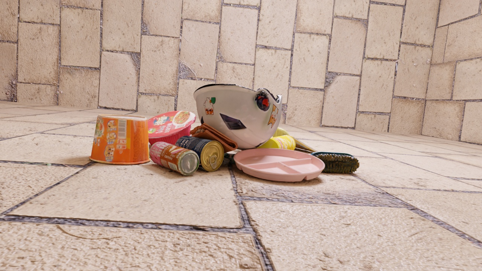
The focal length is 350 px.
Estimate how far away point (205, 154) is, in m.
0.83
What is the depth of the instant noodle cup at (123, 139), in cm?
88.0
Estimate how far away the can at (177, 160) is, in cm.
81.4
